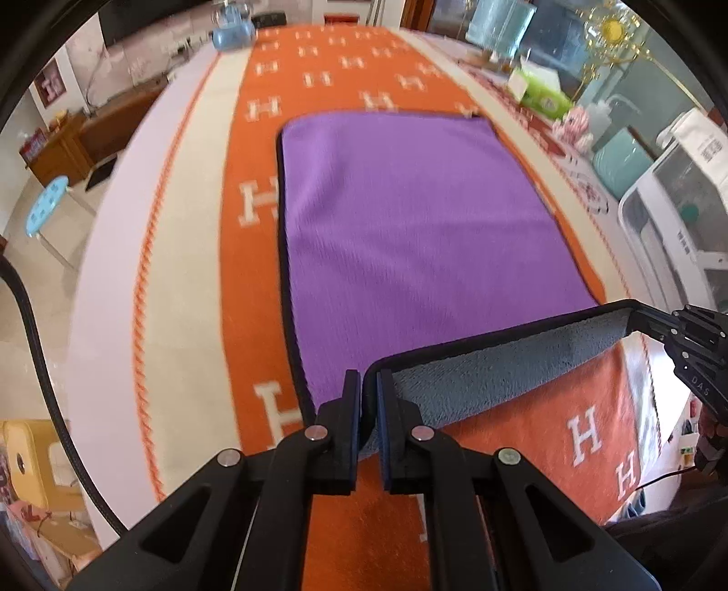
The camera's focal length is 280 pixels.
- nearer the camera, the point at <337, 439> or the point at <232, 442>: The point at <337, 439>.
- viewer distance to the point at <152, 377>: 15.5 centimetres.
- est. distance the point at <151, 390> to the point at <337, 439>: 16.5 centimetres.
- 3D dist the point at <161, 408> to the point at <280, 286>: 12.5 centimetres.
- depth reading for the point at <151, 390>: 15.2 centimetres.
